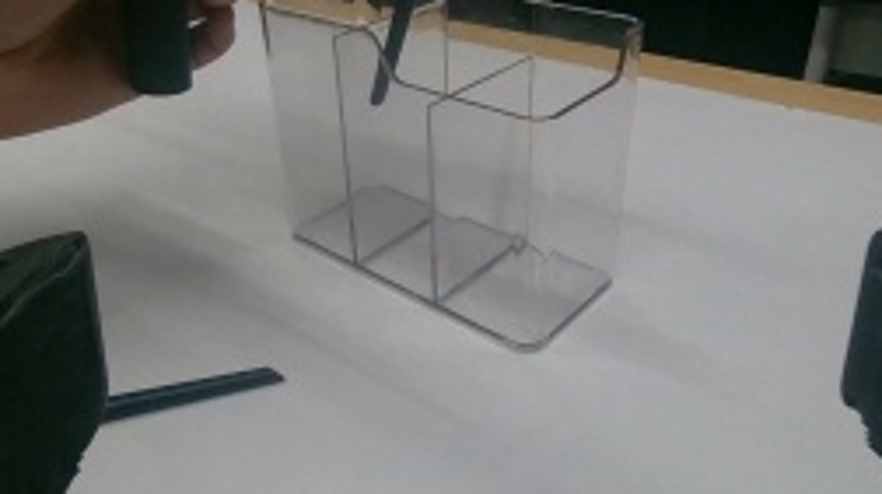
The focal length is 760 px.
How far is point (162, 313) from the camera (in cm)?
28.8
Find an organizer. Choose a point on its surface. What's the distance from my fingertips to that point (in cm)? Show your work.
Where the fingertips would meet: pixel (461, 250), depth ≈ 11.2 cm
Organizer: pixel (456, 145), depth ≈ 23.9 cm
Ahead = object depth - fingertip depth = 23.9 - 11.2 = 12.7 cm
Right of the fingertips ≈ 0.9 cm
Down from the fingertips ≈ -2.6 cm
Total distance = √(ahead² + right² + down²) = √(12.7² + 0.9² + (-2.6)²) = 13.0 cm
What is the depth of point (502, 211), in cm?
23.8
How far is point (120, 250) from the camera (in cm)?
32.9
